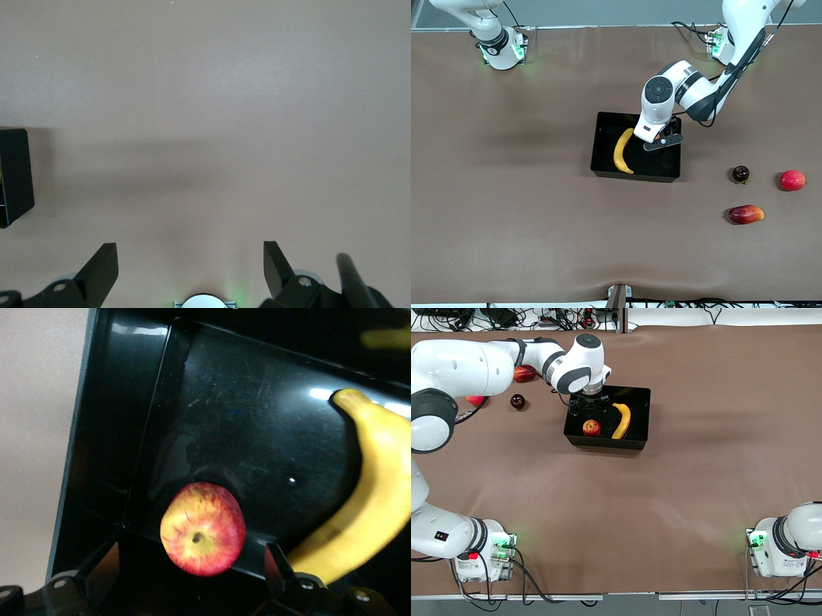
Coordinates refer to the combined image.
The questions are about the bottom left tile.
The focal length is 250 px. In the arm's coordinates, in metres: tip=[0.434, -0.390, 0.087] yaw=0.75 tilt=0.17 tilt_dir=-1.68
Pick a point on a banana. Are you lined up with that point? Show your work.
Banana: at (372, 494)
Spot straight below the gripper: (197, 542)
Gap right in the image ≈ 0.137 m
Gap up in the image ≈ 0.028 m
Image right, in the arm's axes = (cos(yaw), sin(yaw)) = (cos(0.75), sin(0.75)) = (0.732, 0.682)
Image up, in the arm's axes = (-sin(yaw), cos(yaw)) = (-0.682, 0.732)
Move = gap right * image right + gap up * image up = 0.137 * (0.732, 0.682) + 0.028 * (-0.682, 0.732) = (0.081, 0.114) m
New position = tip + move = (0.434, -0.390) + (0.081, 0.114) = (0.515, -0.276) m
Length of the move = sqrt(0.081^2 + 0.114^2) = 0.140 m
Lined up (within 0.02 m)? 0.140 >= 0.02, so no
